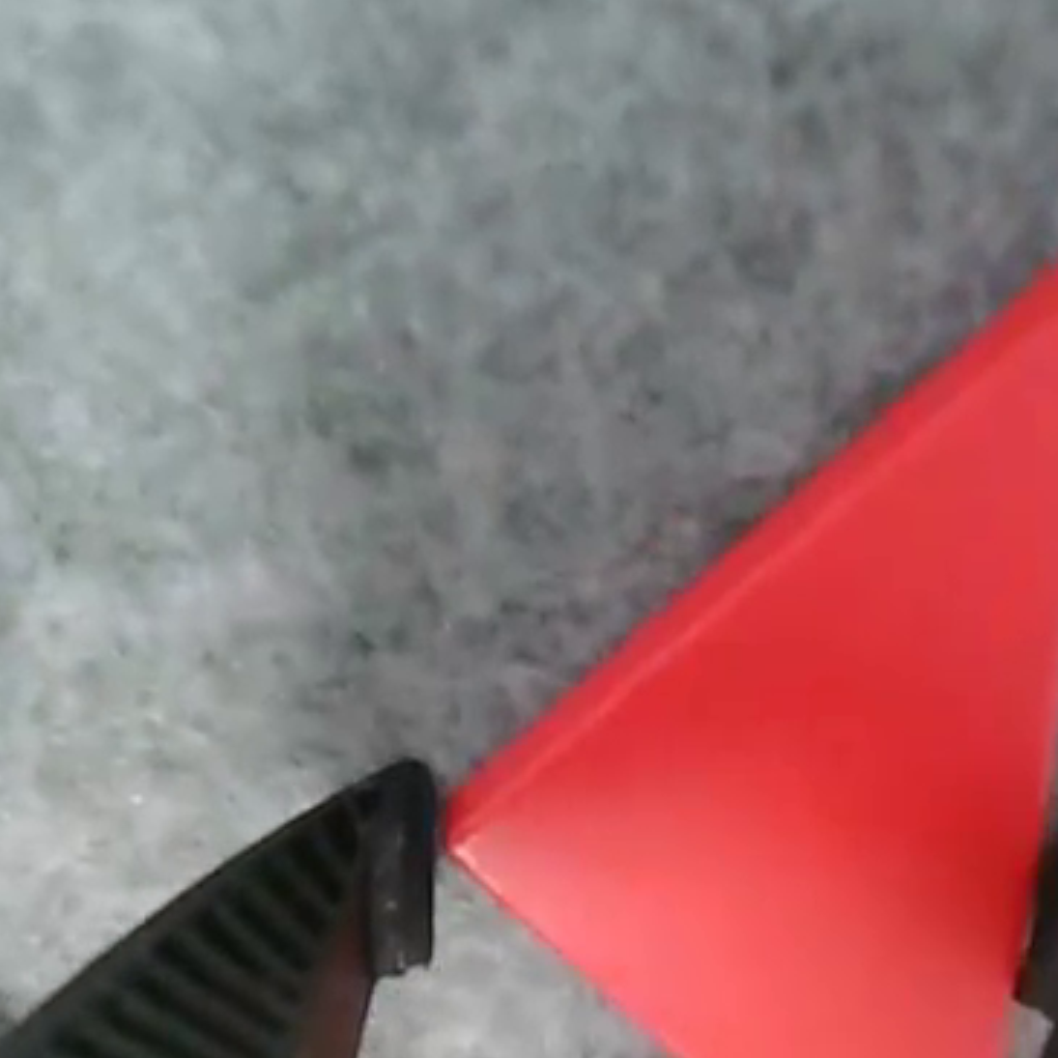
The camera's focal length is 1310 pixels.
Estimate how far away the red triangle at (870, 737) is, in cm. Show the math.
True size ≈ 3.8 cm
Opposite edges: (578, 686), (1046, 768)
Size in pixels = √((1046 - 578)² + (768 - 686)²) = 475 px
Distance from the camera = focal length × true size / size in pixels = 1310 × 3.8 / 475 = 10.5 cm
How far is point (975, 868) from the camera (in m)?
0.108
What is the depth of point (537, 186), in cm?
9.9
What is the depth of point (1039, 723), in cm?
10.5
